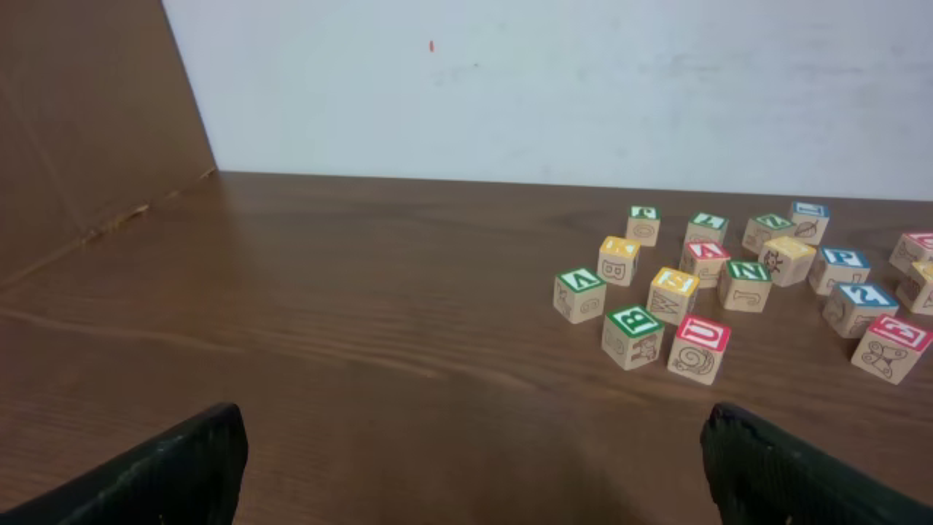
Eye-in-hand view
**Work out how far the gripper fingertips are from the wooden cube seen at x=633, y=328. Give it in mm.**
about 253 mm

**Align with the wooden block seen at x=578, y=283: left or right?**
right

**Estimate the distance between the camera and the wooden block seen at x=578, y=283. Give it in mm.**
about 370 mm

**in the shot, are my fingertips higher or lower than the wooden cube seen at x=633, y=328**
lower

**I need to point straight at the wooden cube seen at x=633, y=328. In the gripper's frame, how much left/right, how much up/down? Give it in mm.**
111 mm right, 109 mm down

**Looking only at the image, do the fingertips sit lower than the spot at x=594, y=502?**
no

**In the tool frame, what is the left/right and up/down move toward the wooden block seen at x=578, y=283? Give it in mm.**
84 mm right, 105 mm down

